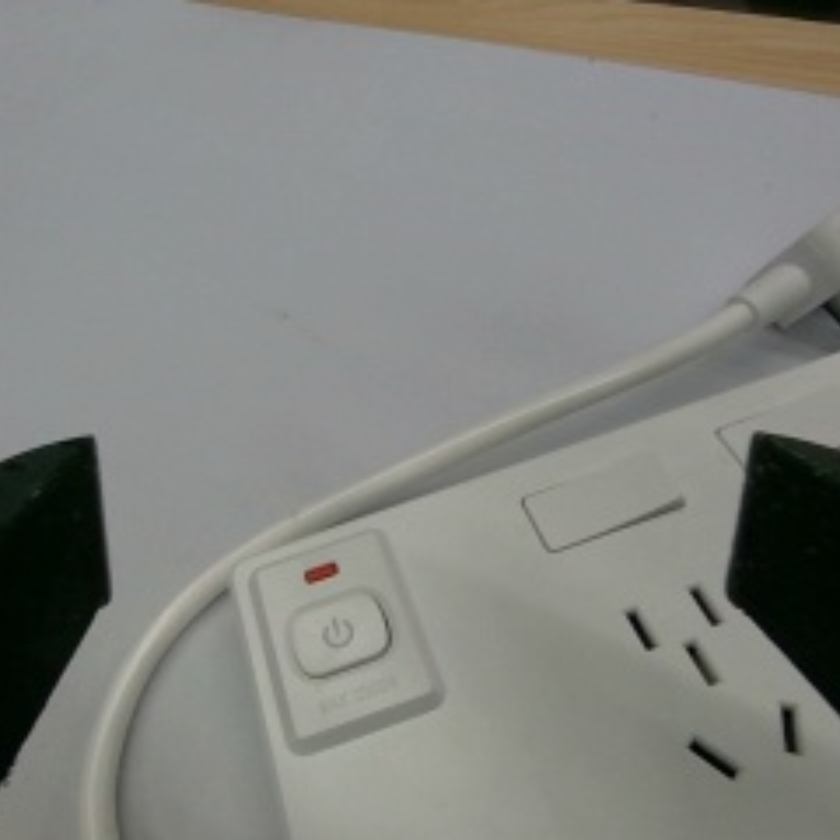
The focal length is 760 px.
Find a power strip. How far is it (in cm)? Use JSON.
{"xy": [526, 687], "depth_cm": 13.3}
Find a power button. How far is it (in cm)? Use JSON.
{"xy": [341, 628], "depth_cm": 14.4}
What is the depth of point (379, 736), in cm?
13.2
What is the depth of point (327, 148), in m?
0.29
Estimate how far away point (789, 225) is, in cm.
22.8
